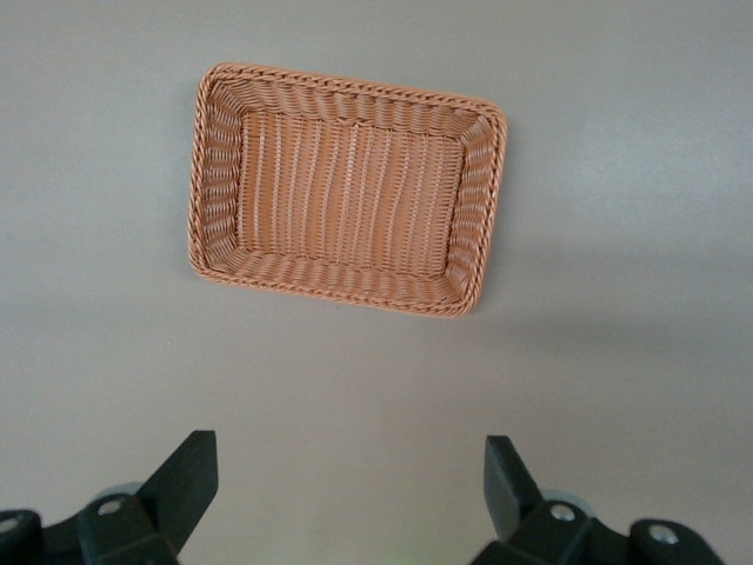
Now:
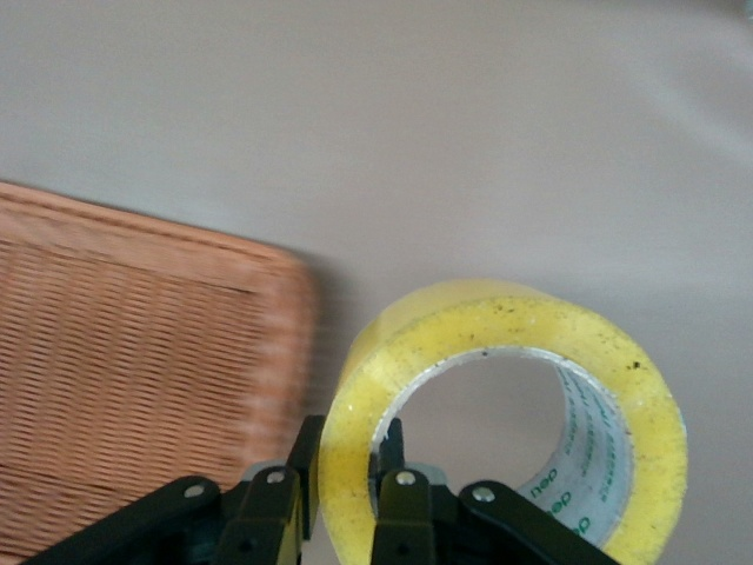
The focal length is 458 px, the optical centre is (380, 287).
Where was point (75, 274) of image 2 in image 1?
[356, 138]
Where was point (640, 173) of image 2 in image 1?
[720, 32]
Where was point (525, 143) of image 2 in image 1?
[636, 22]
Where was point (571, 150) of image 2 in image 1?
[668, 22]
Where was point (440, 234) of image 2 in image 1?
[579, 92]
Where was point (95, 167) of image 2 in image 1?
[361, 70]
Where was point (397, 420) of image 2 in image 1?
on the gripper
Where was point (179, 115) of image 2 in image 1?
[410, 30]
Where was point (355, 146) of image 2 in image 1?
[522, 38]
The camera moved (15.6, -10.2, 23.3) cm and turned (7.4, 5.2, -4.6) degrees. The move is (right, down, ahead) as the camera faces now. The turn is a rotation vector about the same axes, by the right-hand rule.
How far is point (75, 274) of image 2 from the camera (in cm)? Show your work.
Same point in image 1: (356, 138)
Lens distortion: small
Without the rotation = (356, 138) rotated by (-7.4, -5.2, 4.6) degrees = (325, 197)
Disparity in x = 325 - 75 = 250 px
Pixels from centre = 325 - 380 = -55 px
Depth = (focal length * move right - pixels from centre * move ahead) / disparity = (458 * 15.6 - (-55) * 23.3) / 250 = (7144.8 - (-1281.5)) / 250 = 8426.3 / 250 = 33.7 cm
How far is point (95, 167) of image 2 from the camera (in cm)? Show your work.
Same point in image 1: (361, 70)
Lens distortion: small
Without the rotation = (361, 70) rotated by (-7.4, -5.2, 4.6) degrees = (336, 135)
Disparity in x = 336 - 95 = 241 px
Pixels from centre = 336 - 380 = -44 px
Depth = (focal length * move right - pixels from centre * move ahead) / disparity = (458 * 15.6 - (-44) * 23.3) / 241 = (7144.8 - (-1025.2)) / 241 = 8170 / 241 = 33.9 cm
